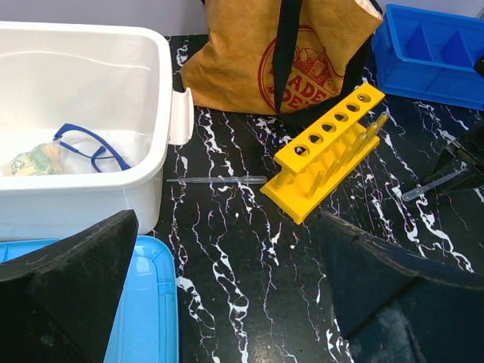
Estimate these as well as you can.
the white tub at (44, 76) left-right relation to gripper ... left
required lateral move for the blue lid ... left
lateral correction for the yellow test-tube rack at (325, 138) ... right
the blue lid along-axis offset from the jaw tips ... 0.6 centimeters
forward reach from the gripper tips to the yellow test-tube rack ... 24.0 centimeters
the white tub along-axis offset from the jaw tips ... 29.3 centimeters
